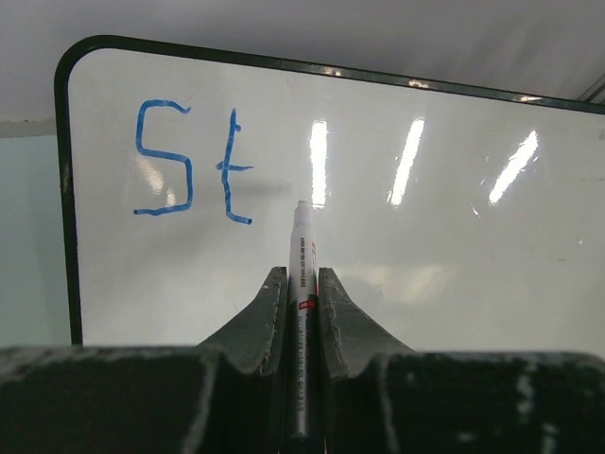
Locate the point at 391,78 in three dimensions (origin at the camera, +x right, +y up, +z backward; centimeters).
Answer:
(4.6, 7.7, -20.9)

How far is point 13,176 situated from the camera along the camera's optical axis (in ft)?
1.268

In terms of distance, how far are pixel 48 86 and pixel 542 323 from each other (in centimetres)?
47.7

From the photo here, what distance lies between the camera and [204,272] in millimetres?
228

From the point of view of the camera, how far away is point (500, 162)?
0.232m

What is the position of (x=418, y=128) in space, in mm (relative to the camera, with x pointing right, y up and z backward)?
(63, 54, -219)

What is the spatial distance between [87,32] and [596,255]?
1.455ft

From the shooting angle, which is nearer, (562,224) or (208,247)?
(208,247)

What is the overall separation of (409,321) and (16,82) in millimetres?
413

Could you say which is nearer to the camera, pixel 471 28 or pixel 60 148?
pixel 60 148

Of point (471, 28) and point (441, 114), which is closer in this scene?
point (441, 114)

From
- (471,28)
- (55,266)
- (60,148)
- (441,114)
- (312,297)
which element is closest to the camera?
(312,297)

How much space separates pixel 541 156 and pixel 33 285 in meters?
0.395

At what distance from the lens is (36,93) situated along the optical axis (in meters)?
0.402

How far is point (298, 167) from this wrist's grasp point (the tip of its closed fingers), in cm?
8.5

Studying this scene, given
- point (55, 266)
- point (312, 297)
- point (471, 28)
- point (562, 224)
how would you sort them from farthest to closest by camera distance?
point (471, 28)
point (55, 266)
point (562, 224)
point (312, 297)

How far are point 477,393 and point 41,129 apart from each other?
490 millimetres

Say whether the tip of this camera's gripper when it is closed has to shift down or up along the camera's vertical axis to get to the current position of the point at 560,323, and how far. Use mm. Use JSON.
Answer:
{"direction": "down", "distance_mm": 46}

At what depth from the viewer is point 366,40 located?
0.462 m

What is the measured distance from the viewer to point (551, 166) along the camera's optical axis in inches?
9.35

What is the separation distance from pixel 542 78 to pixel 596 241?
0.477 meters

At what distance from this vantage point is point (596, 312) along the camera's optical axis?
0.898ft

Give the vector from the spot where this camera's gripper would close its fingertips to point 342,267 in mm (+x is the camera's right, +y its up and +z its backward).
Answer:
(22, -4, -89)

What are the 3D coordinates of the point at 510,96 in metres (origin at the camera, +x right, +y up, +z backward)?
(0.116, 0.073, -0.222)

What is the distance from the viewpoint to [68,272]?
0.216 meters

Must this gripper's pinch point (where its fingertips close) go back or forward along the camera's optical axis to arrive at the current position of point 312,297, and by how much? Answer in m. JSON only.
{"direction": "back", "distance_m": 0.033}

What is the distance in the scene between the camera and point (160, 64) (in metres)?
0.194
